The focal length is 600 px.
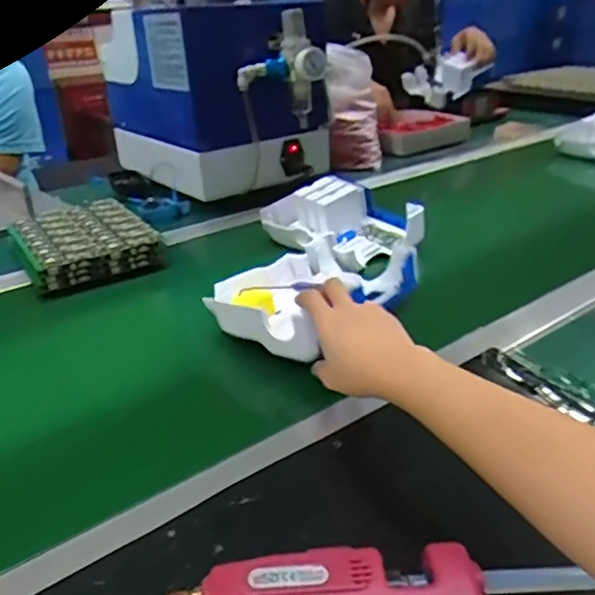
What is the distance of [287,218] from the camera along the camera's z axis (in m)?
0.824

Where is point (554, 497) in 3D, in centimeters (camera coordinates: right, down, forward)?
(12.3, 9.6, 28.7)

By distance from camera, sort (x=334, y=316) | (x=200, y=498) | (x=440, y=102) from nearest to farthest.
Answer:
(x=200, y=498)
(x=334, y=316)
(x=440, y=102)

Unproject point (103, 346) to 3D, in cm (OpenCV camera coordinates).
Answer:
(-35.3, 9.0, 109.1)

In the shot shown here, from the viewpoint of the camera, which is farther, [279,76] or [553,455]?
[279,76]

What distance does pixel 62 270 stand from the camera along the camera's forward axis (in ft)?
2.227

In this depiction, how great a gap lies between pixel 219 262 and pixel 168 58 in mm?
304

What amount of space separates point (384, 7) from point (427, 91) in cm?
27.4

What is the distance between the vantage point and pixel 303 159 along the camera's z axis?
97.3 centimetres

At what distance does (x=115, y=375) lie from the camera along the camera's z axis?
110.2cm

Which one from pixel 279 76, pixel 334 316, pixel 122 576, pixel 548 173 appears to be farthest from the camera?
pixel 548 173

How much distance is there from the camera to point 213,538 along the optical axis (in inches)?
14.81

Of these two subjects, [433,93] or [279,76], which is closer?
[279,76]

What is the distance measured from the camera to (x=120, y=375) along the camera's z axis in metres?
1.102

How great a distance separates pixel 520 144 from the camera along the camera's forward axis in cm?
122.2

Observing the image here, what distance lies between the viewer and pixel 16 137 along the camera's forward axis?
45.44 inches

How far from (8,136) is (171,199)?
0.456 m

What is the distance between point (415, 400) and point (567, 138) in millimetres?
958

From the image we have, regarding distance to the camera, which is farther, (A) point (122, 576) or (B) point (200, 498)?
(B) point (200, 498)

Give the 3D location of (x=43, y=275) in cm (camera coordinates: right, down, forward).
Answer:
(-28.4, -2.5, 67.1)

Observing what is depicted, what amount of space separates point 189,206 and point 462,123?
2.162 feet

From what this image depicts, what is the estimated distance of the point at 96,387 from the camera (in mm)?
1098

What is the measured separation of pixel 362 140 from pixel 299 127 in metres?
0.215
